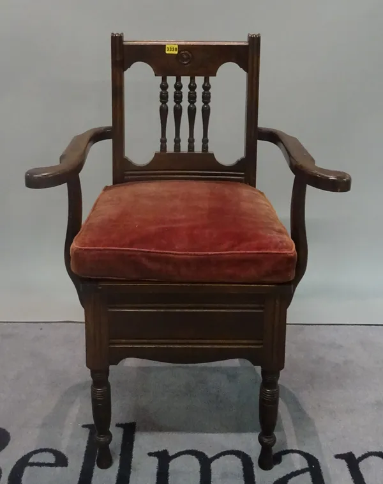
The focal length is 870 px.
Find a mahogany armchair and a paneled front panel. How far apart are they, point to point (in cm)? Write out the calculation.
Mahogany armchair: at (185, 238), depth ≈ 186.0 cm
Paneled front panel: at (186, 325), depth ≈ 191.6 cm
Difference in the image plane ≈ 19.1 cm
Depth difference = 191.6 - 186.0 = 5.6 cm
Total distance = √(difference in the image plane² + depth difference²) = √(19.1² + 5.6²) = 19.9 cm
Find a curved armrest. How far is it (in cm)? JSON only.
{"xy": [306, 162], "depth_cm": 193.4}
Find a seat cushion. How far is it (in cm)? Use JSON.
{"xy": [184, 234], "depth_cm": 187.3}
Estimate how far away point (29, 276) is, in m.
2.883
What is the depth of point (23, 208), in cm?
284.3
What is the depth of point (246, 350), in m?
1.936
